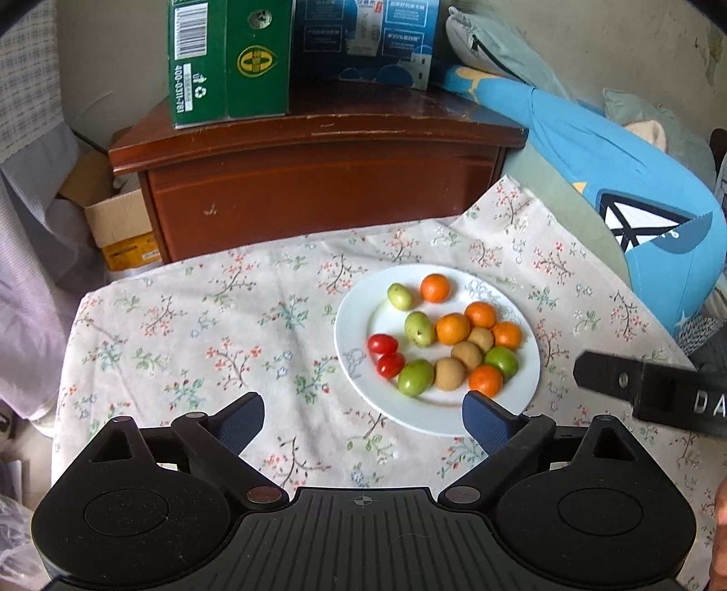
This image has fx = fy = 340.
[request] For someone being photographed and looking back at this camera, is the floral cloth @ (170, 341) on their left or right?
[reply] Right.
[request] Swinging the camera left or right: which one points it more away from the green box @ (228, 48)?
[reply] Right.
